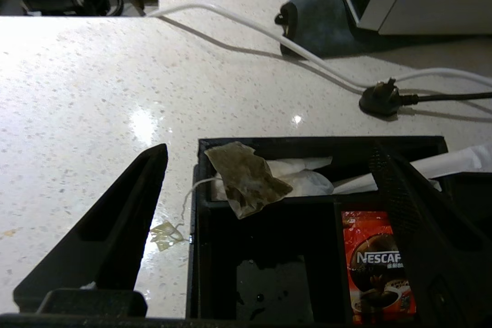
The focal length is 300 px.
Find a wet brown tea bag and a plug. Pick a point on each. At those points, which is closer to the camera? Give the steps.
Wet brown tea bag: pixel (254, 189), depth ≈ 15.8 cm
Plug: pixel (379, 103), depth ≈ 30.4 cm
Comparison: 15.8 < 30.4
Closer to the camera: wet brown tea bag
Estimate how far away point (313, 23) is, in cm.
33.0
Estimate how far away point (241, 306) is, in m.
0.21
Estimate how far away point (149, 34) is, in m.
0.32
